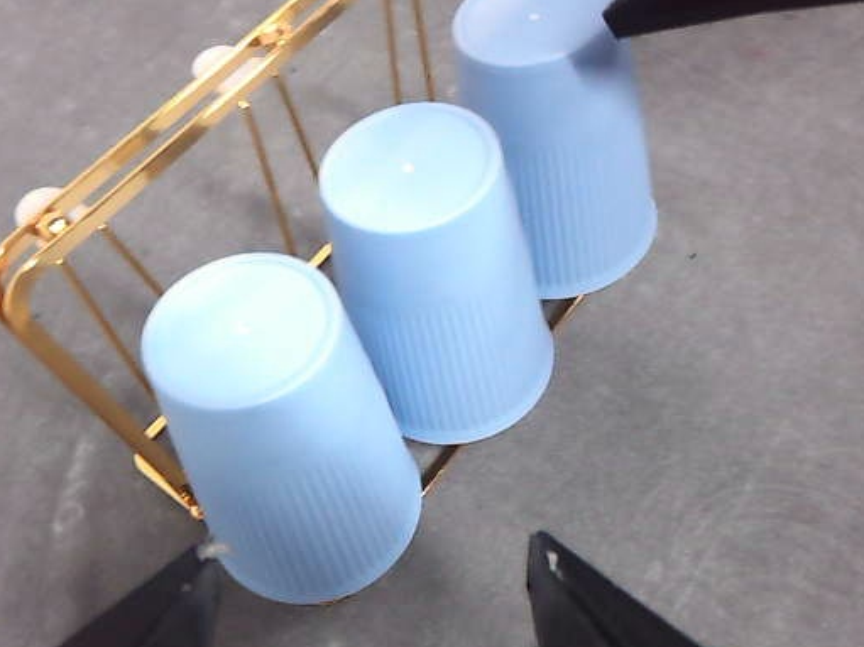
By how much, and which way, is the blue cup at (x=289, y=446) off to the side of the gripper (millimeters)? A rough figure will do. Digits only. Use signs: + is right.

-24

What is the forward (approach-axis) distance from the jaw tips to the blue cup at (x=289, y=446) (millimeters)? A rough figure will do. Digits only.

86

